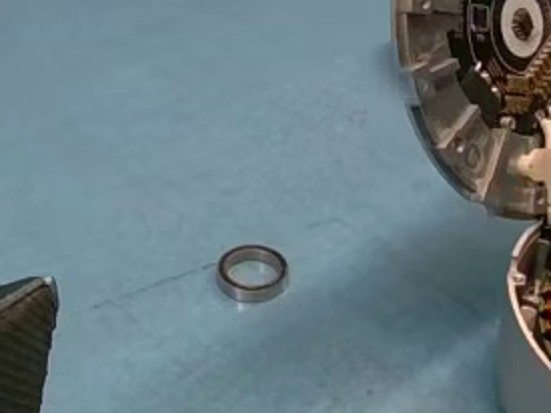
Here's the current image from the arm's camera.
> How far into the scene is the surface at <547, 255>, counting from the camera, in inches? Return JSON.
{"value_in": 7.7}
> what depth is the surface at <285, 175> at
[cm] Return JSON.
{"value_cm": 27.3}
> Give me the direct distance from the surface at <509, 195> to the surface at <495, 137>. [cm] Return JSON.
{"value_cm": 1.4}
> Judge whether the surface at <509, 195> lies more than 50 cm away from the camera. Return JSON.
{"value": false}
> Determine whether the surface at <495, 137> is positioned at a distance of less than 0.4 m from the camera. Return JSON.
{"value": true}
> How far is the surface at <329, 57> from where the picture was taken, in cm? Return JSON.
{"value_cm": 34.9}
